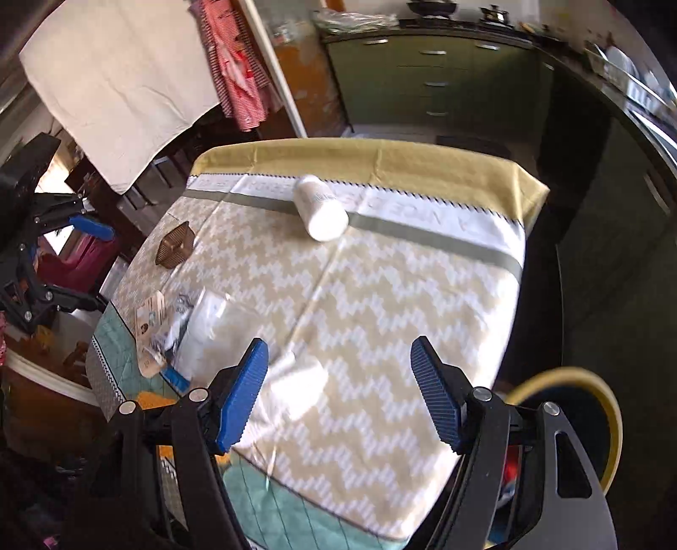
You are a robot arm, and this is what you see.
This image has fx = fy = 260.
What is the distance between the camera and the spot at (146, 174)? (Unit: mm) 2246 millimeters
Find the distance between the spot at (130, 290) and the camera. (Unit: mm) 360 millimeters
Looking at this photo, is the spot at (346, 473) or the spot at (351, 129) farther from where the picture was taken? the spot at (351, 129)
depth of the spot at (457, 415)
(Unit: mm) 66 millimeters
Determine whether the spot at (387, 180) is positioned farther from the camera than the spot at (536, 166). (yes/no) no
